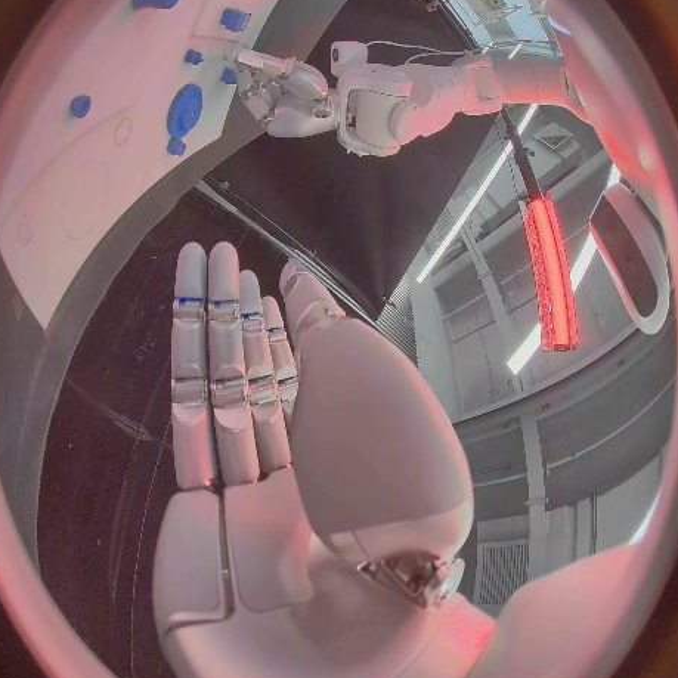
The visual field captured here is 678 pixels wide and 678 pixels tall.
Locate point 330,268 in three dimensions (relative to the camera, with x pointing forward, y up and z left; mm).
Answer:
(1249, 365, 55)

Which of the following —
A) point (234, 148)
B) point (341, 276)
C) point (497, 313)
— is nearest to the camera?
point (234, 148)

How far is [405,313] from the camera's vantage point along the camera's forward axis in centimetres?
190.1

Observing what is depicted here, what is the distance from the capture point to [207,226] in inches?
29.00

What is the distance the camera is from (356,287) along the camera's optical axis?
136.0 cm

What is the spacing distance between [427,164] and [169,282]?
4.887 ft

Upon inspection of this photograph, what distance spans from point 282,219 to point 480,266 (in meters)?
2.351

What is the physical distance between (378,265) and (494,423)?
1651mm

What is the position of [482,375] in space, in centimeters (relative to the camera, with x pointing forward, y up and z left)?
(206.2, -35.0, -175.0)

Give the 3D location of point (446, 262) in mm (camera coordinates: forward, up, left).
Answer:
(2896, 998, -1758)

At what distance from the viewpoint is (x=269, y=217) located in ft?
3.336

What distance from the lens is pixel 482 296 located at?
7.623 feet

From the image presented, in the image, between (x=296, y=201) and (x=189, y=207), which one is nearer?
(x=189, y=207)

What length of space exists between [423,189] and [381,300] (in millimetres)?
695

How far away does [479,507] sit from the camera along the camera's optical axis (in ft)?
5.213

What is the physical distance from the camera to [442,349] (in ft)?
7.526

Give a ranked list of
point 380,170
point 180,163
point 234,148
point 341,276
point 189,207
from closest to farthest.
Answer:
point 180,163 → point 234,148 → point 189,207 → point 380,170 → point 341,276

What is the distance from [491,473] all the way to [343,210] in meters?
2.497

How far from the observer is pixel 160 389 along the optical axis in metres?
0.523

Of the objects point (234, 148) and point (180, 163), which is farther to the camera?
point (234, 148)

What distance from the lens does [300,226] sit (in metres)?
1.087

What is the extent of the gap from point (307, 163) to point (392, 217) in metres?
0.584

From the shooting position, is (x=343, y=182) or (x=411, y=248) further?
(x=411, y=248)
